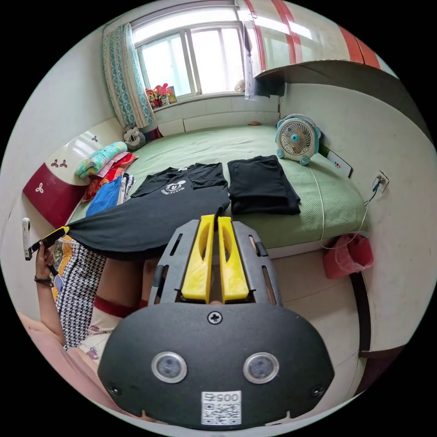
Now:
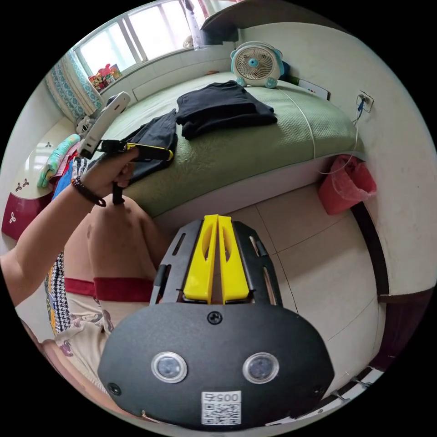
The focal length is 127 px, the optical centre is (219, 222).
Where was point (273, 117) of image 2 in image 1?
[298, 209]
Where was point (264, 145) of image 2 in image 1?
[286, 231]
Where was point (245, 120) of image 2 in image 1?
[277, 211]
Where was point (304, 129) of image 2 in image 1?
[318, 219]
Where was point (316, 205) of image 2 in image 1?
[318, 269]
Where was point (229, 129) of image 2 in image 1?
[265, 214]
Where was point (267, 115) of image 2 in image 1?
[294, 208]
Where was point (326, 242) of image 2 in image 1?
[320, 302]
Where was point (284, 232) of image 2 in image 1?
[286, 288]
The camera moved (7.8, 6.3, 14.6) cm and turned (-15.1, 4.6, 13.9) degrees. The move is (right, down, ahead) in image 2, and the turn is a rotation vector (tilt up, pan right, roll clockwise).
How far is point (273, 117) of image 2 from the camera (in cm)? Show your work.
Same point in image 1: (298, 209)
Lens distortion: too large to triangulate
Depth by eye ≈ 25.8 cm
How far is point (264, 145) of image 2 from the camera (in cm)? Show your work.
Same point in image 1: (286, 231)
Lens distortion: too large to triangulate
Depth by eye ≈ 29.0 cm
